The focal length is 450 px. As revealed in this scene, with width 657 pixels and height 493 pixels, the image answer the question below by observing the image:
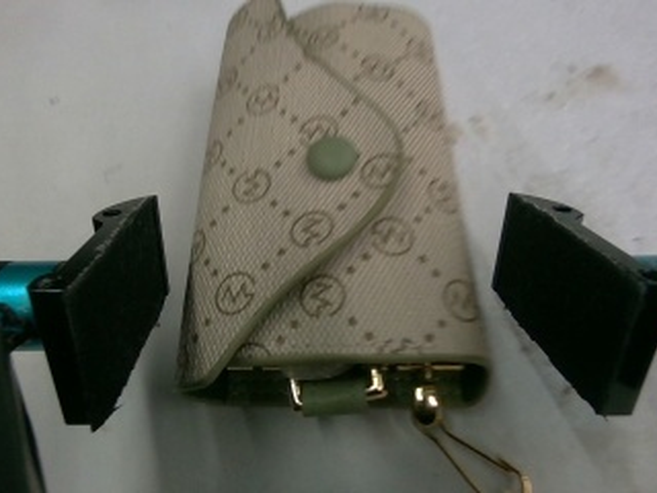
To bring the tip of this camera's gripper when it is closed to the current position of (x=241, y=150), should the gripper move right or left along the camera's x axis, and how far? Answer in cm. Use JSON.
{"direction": "left", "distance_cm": 2.0}

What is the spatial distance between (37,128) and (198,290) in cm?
10.6

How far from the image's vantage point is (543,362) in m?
0.101

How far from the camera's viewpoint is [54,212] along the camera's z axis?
0.419 feet

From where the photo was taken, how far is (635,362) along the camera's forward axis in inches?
2.83

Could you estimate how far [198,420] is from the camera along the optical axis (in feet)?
0.322

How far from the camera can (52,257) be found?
12.1 centimetres

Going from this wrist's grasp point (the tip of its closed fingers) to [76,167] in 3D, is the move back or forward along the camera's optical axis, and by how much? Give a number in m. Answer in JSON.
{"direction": "forward", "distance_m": 0.023}

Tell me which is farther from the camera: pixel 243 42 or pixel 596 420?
pixel 243 42

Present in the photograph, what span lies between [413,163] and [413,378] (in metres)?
0.046

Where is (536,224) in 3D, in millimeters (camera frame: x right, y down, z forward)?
(39, -4, 86)

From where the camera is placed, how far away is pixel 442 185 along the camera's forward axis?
0.101 meters

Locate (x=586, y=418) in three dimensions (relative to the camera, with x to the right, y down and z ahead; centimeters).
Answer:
(5.3, 3.5, 9.5)

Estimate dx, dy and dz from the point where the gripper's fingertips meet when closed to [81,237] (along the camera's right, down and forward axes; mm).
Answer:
(-71, -9, 10)

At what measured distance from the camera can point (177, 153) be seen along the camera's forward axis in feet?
0.447

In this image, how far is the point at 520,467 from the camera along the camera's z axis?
91 millimetres

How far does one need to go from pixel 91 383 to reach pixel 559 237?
0.082 meters

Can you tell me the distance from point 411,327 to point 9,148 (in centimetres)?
14.4

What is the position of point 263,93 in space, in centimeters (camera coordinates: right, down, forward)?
(-1.5, -3.6, 10.4)

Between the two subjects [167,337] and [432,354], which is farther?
[167,337]

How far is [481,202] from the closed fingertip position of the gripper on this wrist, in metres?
0.045

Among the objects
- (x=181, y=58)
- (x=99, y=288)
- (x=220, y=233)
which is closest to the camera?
(x=99, y=288)

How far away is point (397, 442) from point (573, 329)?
0.041 meters

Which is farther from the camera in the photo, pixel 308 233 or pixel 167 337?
pixel 167 337

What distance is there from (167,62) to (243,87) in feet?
0.223

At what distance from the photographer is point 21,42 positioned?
0.170 m

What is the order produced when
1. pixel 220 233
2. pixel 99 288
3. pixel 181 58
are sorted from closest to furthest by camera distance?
pixel 99 288 < pixel 220 233 < pixel 181 58
